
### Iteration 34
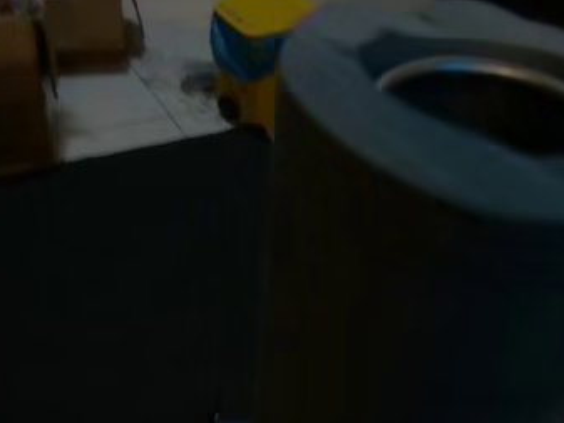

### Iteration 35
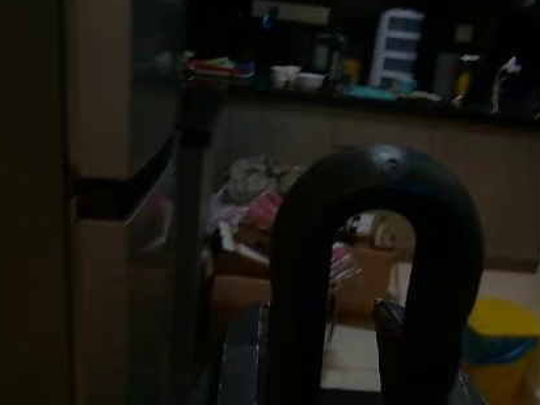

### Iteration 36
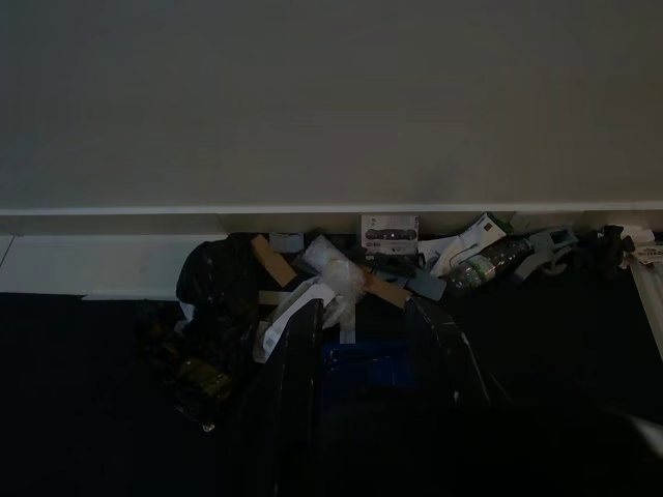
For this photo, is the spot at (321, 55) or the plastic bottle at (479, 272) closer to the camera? The spot at (321, 55)
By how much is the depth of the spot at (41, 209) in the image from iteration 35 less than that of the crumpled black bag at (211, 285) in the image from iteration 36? 29.2 centimeters
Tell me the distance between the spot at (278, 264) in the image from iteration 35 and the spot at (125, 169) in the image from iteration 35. ~42.9 centimeters
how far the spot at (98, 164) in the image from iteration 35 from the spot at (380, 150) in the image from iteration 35 ~44.1 centimeters
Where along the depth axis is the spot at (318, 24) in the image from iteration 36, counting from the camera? ~50.0 centimeters
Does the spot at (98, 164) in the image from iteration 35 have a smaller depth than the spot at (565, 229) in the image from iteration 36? Yes
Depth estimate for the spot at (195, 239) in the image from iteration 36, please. ~92.2 centimeters
